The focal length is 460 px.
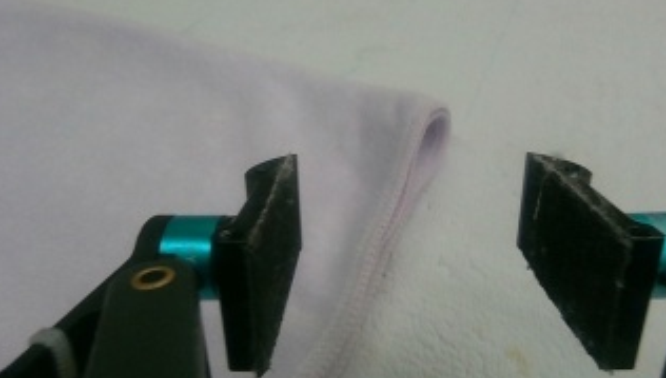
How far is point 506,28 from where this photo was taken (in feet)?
0.943

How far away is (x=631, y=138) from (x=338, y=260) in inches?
6.09

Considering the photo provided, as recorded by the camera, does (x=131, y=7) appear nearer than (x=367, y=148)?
No

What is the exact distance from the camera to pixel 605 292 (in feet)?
0.235

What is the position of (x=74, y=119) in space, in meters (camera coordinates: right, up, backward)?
(-0.143, 0.039, -0.262)

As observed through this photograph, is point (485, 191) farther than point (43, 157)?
No

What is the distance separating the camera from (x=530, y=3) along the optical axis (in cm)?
30.8

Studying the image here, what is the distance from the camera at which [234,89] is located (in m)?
0.267

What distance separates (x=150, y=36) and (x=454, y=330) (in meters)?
0.279

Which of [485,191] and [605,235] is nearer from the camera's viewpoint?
[605,235]

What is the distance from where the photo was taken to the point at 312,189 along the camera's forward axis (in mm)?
208

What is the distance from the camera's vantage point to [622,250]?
67mm

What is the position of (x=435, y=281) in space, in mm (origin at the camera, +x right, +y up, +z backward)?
(39, -35, -171)

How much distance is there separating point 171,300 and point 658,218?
80mm

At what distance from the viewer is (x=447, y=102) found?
24.2cm

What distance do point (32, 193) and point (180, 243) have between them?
18.8 cm

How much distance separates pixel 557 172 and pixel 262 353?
64mm

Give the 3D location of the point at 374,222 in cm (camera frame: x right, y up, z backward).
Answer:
(1.7, -1.4, -18.5)

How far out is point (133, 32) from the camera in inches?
12.88

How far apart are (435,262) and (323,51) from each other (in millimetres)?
166

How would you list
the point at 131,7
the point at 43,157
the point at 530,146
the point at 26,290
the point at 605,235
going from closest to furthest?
the point at 605,235 → the point at 26,290 → the point at 530,146 → the point at 43,157 → the point at 131,7

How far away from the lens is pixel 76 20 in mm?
349

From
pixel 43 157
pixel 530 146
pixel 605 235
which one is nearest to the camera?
pixel 605 235
